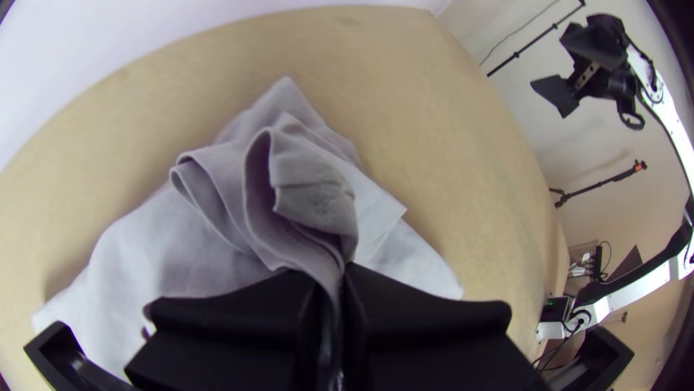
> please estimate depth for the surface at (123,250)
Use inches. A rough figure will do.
5 inches
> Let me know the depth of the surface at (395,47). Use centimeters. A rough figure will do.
32 centimeters
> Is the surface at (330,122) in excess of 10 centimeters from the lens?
yes
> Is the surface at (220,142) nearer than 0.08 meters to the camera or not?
no
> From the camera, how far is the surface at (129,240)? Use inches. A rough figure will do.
5 inches
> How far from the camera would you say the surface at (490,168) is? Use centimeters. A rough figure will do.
33 centimeters
